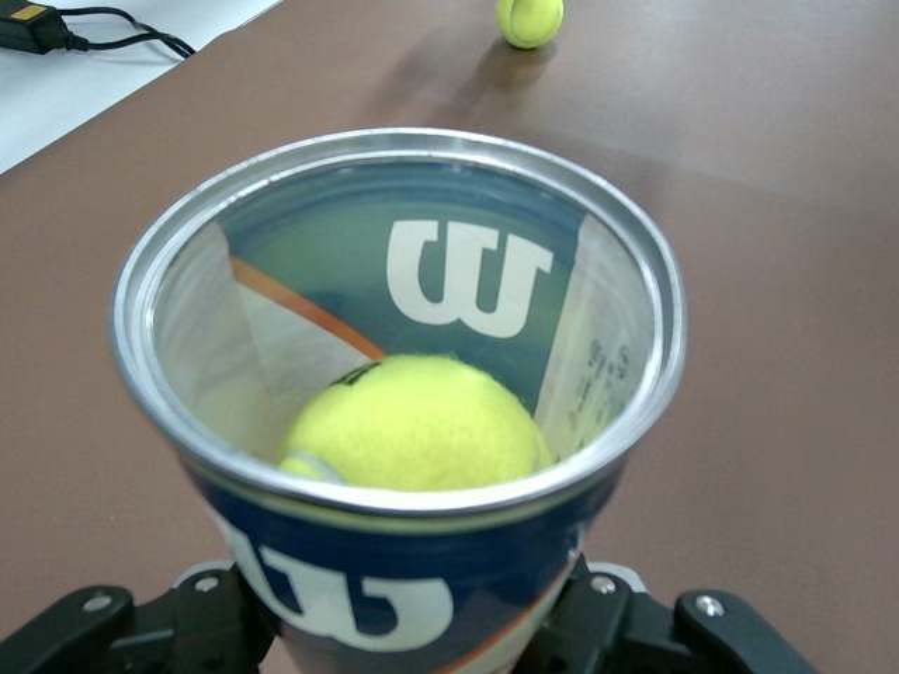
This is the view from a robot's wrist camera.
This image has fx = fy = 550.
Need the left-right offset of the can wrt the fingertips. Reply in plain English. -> Seen from the wrist camera, the can is offset from the fingertips by 1.7 cm left.
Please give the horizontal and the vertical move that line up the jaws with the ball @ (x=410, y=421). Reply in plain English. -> Lining the jaws up with the ball @ (x=410, y=421) requires a translation of 0.1 cm left and 4.4 cm up.
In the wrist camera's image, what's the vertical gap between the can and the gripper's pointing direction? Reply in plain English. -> In the gripper's frame, the can sits relative to its pointing line, up or down, at 8.7 cm up.
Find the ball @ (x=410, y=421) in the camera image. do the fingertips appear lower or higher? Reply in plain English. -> In the camera image, the fingertips appear lower than the ball @ (x=410, y=421).
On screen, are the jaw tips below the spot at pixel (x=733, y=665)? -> No.
